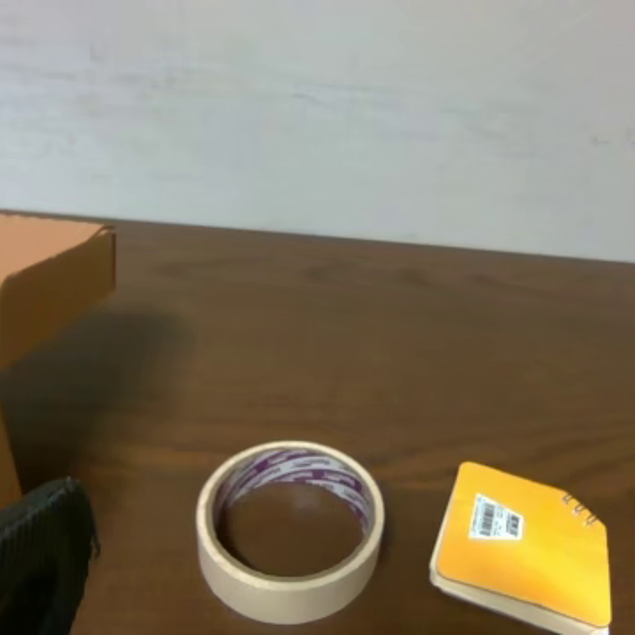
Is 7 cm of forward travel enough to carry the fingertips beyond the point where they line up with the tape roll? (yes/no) no
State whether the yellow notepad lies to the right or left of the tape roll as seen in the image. right
